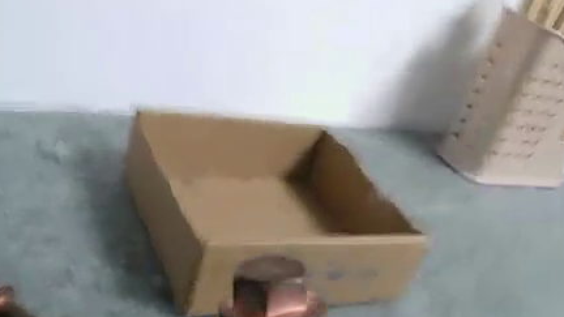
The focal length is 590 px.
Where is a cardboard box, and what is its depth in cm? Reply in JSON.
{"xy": [229, 192], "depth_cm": 46.7}
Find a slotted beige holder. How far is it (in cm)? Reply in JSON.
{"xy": [542, 85], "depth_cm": 59.0}
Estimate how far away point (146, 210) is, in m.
0.402
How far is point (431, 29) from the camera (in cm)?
58.9
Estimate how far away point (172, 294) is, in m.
0.350
